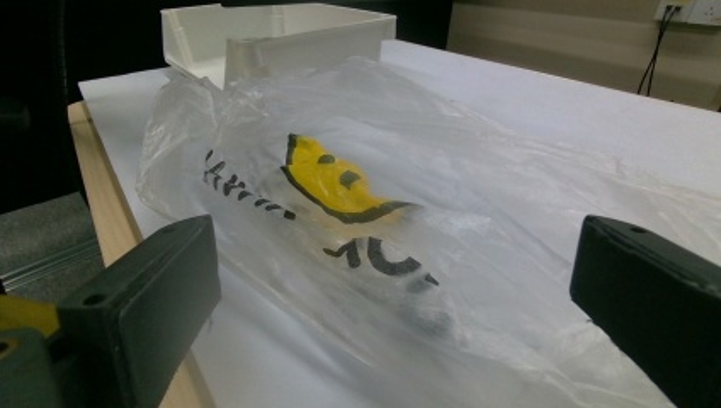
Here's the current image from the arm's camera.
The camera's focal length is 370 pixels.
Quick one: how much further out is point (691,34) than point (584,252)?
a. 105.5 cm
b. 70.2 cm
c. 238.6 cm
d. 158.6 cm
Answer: a
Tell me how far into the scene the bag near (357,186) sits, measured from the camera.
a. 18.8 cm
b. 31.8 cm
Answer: a
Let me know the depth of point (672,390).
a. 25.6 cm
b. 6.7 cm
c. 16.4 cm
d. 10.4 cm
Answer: b
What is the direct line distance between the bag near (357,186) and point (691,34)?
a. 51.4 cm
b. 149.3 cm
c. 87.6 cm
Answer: b
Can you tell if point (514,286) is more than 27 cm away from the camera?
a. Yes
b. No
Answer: b
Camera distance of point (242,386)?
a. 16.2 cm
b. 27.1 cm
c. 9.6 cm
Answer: a
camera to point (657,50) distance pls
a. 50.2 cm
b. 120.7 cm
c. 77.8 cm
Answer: b
